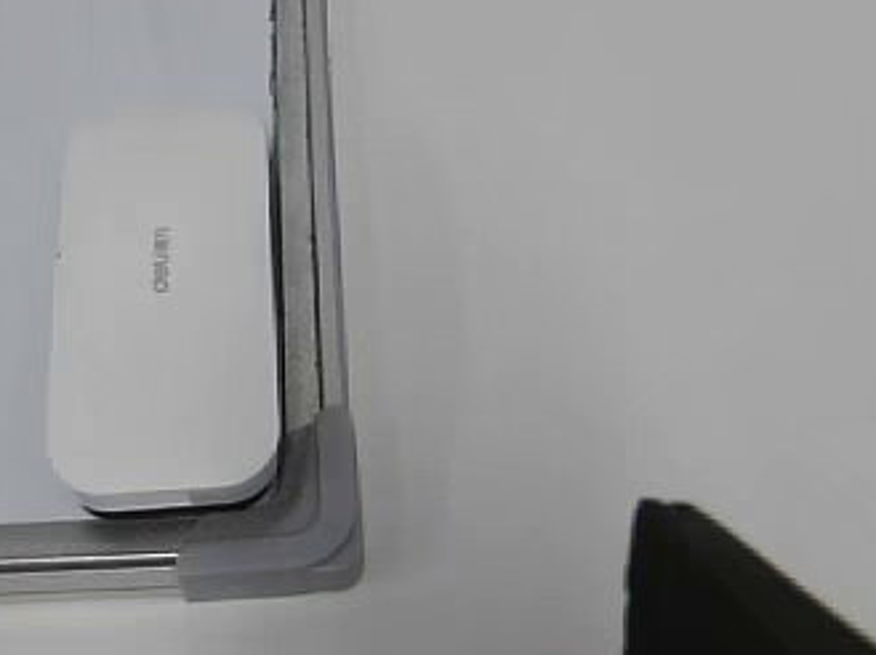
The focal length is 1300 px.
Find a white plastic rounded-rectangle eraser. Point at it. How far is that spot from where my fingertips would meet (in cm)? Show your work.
Where the fingertips would meet: at (278, 598), depth ≈ 12.1 cm
White plastic rounded-rectangle eraser: at (163, 371), depth ≈ 34.5 cm
Forward = object depth - fingertip depth = 34.5 - 12.1 = 22.4 cm
Right of the fingertips ≈ -3.3 cm
Down from the fingertips ≈ -1.3 cm
Distance = √(forward² + right² + down²) = √(22.4² + (-3.3)² + (-1.3)²) = 22.7 cm
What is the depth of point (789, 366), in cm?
37.3
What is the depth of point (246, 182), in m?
0.38
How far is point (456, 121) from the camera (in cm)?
43.4
